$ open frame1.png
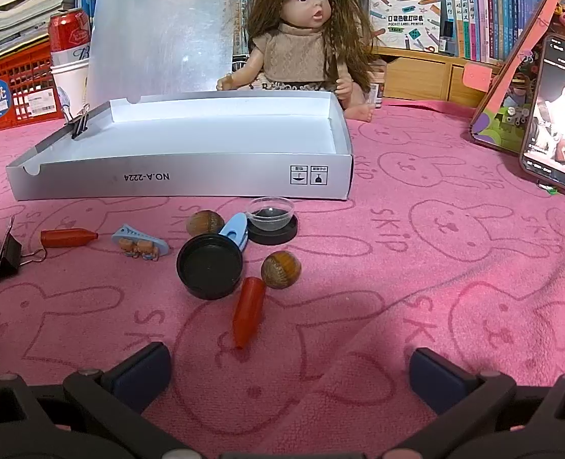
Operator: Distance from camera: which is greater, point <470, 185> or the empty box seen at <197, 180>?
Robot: Point <470, 185> is deeper.
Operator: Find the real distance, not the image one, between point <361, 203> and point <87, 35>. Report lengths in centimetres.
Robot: Roughly 48.6 cm in a straight line.
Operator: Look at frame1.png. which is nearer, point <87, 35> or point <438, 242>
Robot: Point <438, 242> is closer.
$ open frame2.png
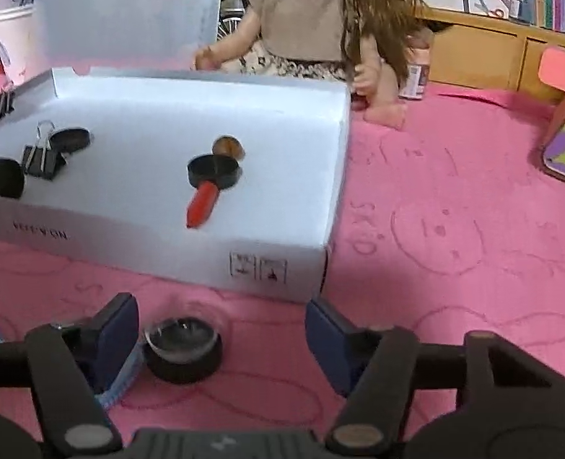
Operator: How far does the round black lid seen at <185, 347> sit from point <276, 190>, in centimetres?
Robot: Roughly 14.0 cm in a straight line.
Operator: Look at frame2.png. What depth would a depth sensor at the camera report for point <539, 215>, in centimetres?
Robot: Estimated at 29.5 cm.
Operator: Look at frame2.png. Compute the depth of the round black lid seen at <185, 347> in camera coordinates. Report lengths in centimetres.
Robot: Roughly 18.5 cm from the viewpoint.
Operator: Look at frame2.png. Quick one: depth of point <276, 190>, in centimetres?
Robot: 29.8 cm, roughly.
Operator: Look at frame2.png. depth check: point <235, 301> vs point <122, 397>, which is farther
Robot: Point <235, 301> is the farther one.
